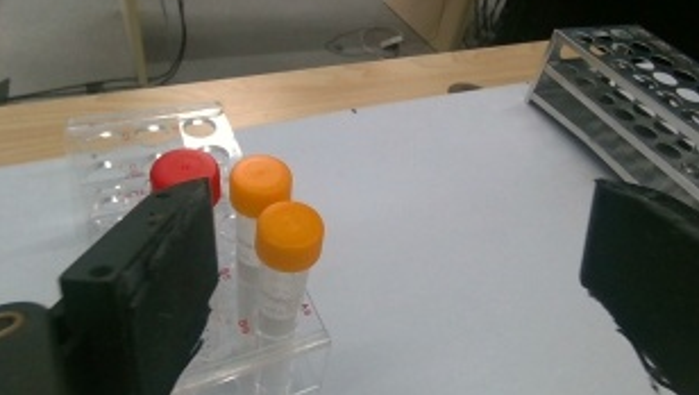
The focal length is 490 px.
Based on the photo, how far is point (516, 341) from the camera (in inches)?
10.83

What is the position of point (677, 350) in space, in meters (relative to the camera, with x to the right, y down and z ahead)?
(0.051, 0.024, 0.076)

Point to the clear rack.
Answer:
(209, 380)

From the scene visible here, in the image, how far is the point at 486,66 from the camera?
552 mm

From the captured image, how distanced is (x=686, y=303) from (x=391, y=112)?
358 mm

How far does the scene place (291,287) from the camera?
16.0 centimetres

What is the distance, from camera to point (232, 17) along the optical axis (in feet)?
6.483

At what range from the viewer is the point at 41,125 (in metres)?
0.376

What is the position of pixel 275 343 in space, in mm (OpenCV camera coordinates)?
(-26, 52, 176)

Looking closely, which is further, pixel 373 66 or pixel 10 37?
pixel 10 37

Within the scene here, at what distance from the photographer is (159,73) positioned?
157.8 cm

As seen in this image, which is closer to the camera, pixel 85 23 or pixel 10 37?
pixel 10 37

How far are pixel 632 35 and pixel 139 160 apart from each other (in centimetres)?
42.3

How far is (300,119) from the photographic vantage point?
1.291 ft

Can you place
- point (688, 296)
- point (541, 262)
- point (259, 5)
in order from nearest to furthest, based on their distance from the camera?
1. point (688, 296)
2. point (541, 262)
3. point (259, 5)

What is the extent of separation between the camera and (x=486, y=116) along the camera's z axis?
44.0 cm

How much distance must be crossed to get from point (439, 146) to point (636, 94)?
149mm

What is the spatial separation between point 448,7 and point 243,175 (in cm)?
185.6
